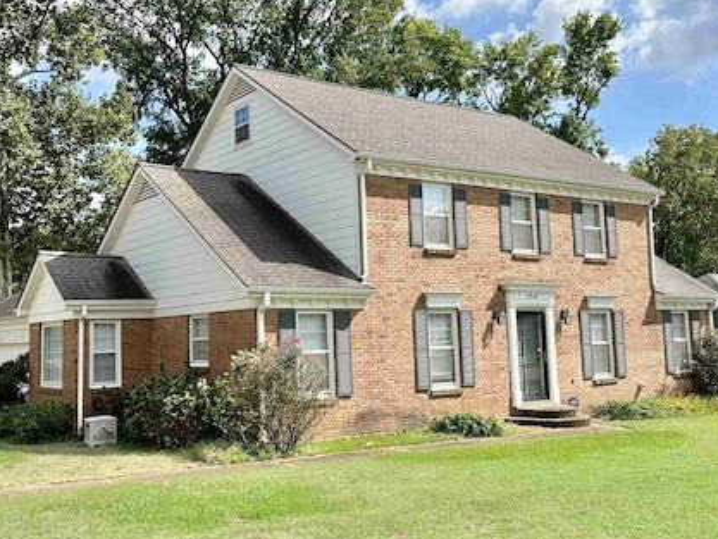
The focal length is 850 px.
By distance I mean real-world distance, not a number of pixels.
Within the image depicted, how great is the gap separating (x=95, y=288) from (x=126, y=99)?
45.8 ft

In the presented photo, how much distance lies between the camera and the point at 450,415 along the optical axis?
721 inches

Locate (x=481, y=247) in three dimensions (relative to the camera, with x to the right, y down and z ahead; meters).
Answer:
(2.78, -0.52, 19.65)

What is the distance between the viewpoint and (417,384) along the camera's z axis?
18.0 meters

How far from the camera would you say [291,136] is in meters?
19.4

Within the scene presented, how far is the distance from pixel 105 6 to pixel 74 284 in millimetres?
19286

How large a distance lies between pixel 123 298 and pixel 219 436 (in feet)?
14.6

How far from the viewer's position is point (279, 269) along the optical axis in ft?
54.5

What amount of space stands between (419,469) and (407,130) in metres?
10.2

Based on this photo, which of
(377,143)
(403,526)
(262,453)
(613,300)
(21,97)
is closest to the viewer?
(403,526)

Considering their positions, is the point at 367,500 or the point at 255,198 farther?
the point at 255,198

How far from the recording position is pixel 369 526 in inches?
348

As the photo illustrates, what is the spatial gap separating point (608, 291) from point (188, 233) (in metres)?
11.2

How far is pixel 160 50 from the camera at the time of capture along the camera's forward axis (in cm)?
3443

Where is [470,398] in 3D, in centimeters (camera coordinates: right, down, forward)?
(243, 281, 1898)

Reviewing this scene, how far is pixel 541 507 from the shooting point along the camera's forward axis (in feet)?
31.7

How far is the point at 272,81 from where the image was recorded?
2097cm

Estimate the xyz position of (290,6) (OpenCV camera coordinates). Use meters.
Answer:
(-2.90, -11.13, 35.14)

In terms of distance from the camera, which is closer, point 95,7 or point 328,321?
point 328,321

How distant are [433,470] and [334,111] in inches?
410

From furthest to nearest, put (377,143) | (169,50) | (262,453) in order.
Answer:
(169,50), (377,143), (262,453)

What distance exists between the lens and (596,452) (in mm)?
14704

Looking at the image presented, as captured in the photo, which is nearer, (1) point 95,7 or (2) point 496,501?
(2) point 496,501
